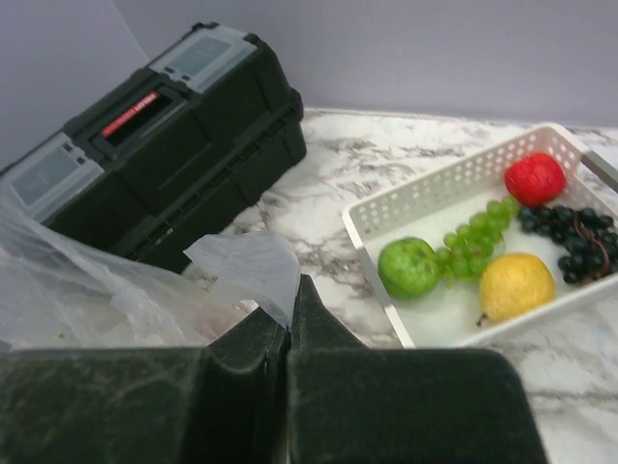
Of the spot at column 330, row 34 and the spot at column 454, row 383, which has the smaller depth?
The spot at column 454, row 383.
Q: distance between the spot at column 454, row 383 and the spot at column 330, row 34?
~65 cm.
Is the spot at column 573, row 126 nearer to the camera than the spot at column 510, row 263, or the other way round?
The spot at column 510, row 263.
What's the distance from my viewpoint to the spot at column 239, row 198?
~60 cm.
